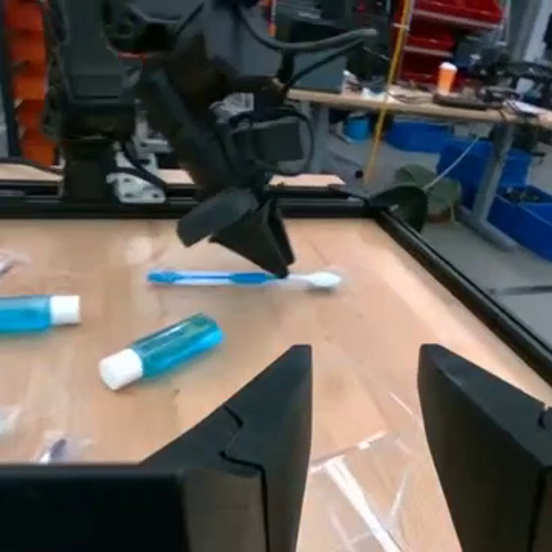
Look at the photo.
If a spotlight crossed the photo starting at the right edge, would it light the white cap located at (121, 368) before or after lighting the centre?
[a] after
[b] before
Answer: [a]
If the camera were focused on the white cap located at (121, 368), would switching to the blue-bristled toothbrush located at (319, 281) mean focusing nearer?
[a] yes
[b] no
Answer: [b]
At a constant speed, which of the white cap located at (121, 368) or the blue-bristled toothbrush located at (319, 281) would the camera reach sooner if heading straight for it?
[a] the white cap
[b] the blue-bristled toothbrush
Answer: [a]
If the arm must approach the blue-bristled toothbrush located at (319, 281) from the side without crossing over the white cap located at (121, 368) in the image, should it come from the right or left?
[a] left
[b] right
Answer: [b]
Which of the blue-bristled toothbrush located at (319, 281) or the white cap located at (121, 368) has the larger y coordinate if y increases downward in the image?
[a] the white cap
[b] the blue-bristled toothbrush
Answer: [a]
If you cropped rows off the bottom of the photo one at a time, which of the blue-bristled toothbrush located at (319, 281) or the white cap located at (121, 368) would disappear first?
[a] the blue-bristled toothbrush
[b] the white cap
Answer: [b]
